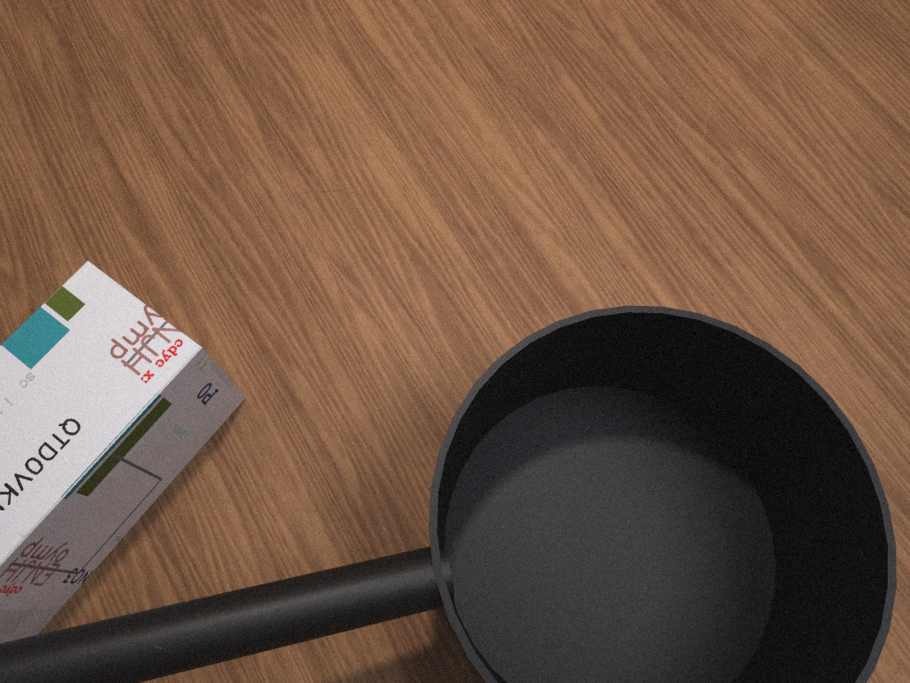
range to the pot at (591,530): 14.0 inches
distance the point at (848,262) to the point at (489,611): 10.9 inches
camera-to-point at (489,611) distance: 13.5 inches
